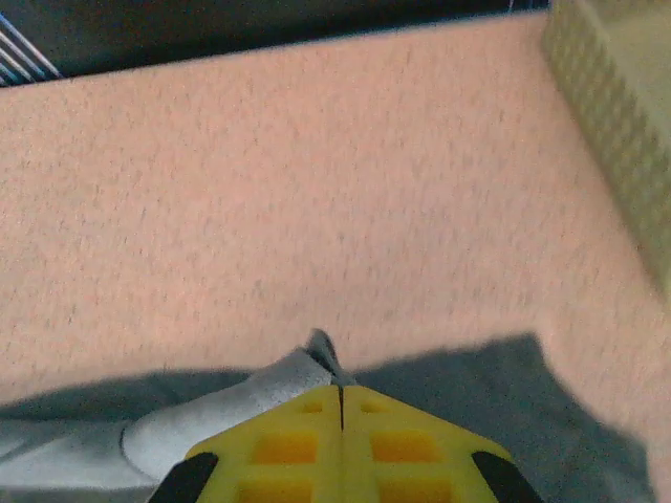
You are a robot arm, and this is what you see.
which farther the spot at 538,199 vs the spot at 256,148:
spot at 256,148
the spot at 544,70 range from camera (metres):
0.358
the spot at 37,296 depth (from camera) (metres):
0.367
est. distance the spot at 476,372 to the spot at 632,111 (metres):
0.196
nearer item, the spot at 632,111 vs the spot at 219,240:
spot at 632,111
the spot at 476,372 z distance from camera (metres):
0.284
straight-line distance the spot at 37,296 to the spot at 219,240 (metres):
0.177
